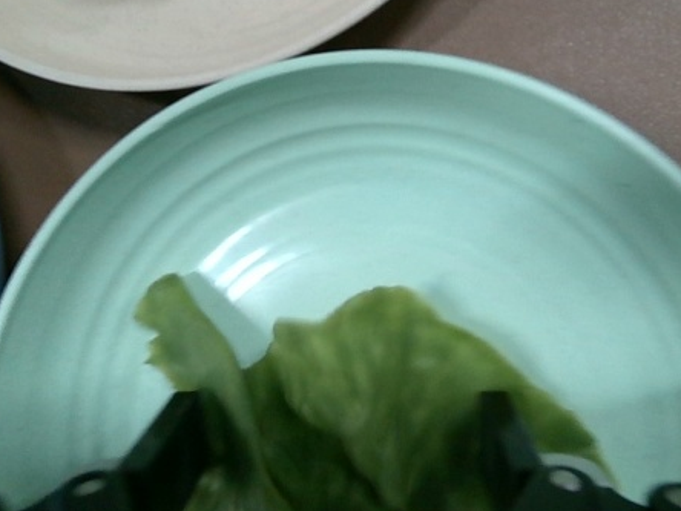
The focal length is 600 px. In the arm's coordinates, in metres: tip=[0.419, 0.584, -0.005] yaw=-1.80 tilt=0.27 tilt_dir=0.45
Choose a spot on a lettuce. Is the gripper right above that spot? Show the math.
Lettuce: at (378, 389)
Spot straight below the gripper: (340, 407)
Error right in the image ≈ 0.014 m
Error up in the image ≈ 0.010 m
Image right, in the arm's axes = (cos(yaw), sin(yaw)) = (cos(-1.80), sin(-1.80)) = (-0.227, -0.974)
Image up, in the arm's axes = (-sin(yaw), cos(yaw)) = (0.974, -0.227)
Move = error right × image right + error up × image up = 0.014 × (-0.227, -0.974) + 0.010 × (0.974, -0.227) = (0.007, -0.016) m
Goal = tip + move = (0.419, 0.584) + (0.007, -0.016) = (0.426, 0.568) m
Distance to move = √(0.007² + (-0.016)²) = 0.017 m
Lined up (within 0.02 m)? 0.017 < 0.02, so yes
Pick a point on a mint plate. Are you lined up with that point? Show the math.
Mint plate: at (499, 172)
Spot straight below the gripper: (340, 407)
Error right in the image ≈ 0.044 m
Error up in the image ≈ 0.063 m
Image right, in the arm's axes = (cos(yaw), sin(yaw)) = (cos(-1.80), sin(-1.80)) = (-0.227, -0.974)
Image up, in the arm's axes = (-sin(yaw), cos(yaw)) = (0.974, -0.227)
Move = error right × image right + error up × image up = 0.044 × (-0.227, -0.974) + 0.063 × (0.974, -0.227) = (0.051, -0.057) m
Goal = tip + move = (0.419, 0.584) + (0.051, -0.057) = (0.470, 0.527) m
Distance to move = √(0.051² + (-0.057)²) = 0.076 m
Lined up (within 0.02 m)? 0.076 ≥ 0.02, so no
